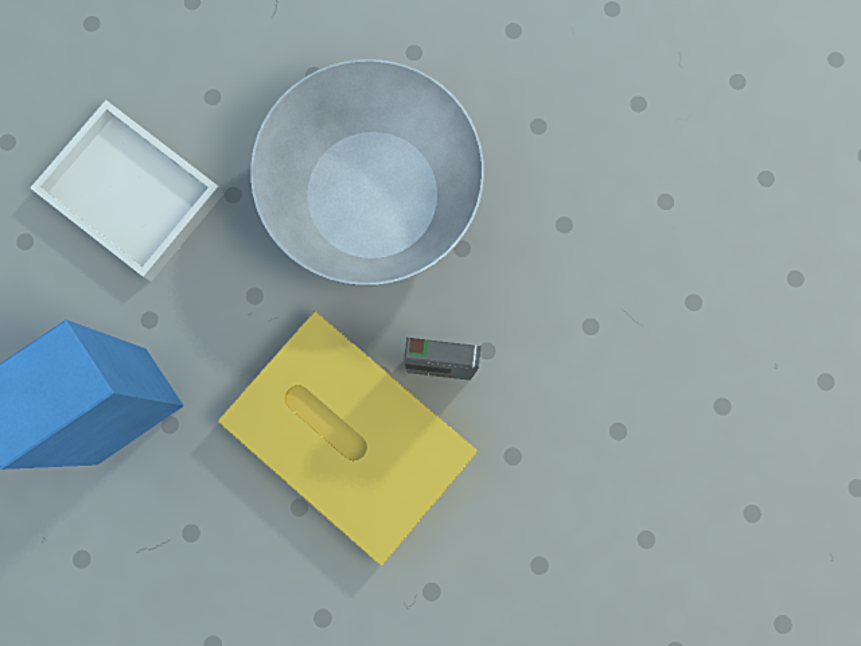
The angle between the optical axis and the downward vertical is 8°.
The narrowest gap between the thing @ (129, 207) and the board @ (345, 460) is 0.072 metres.
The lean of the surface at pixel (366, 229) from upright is 90°.
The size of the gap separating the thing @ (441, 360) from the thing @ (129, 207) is 0.119 metres.
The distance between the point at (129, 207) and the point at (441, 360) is 0.180 metres.
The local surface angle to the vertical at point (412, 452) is 90°.
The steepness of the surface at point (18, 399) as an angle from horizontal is 0°.
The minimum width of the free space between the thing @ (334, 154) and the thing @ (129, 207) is 0.030 metres.
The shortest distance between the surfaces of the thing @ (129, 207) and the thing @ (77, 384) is 0.032 metres.
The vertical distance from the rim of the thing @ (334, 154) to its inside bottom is 0.038 metres.
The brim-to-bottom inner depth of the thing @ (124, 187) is 0.010 metres.
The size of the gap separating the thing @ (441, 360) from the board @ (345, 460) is 0.006 metres.
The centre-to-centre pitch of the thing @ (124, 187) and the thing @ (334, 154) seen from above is 0.117 metres.
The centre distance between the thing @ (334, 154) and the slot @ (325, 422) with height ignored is 0.111 metres.
